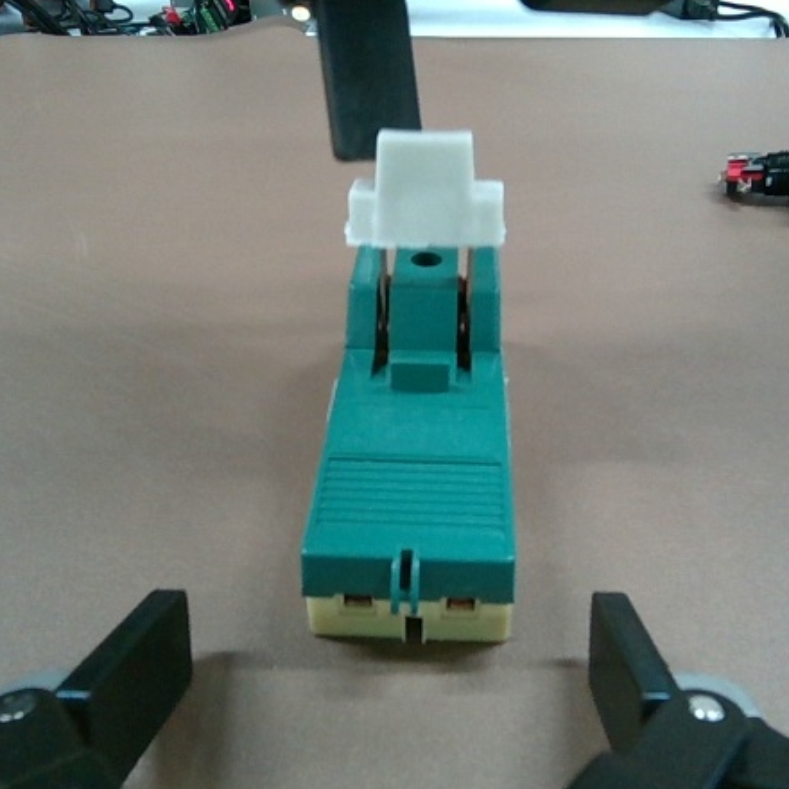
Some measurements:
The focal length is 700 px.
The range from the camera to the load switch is 15.4 centimetres.
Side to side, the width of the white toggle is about 4.0 centimetres.
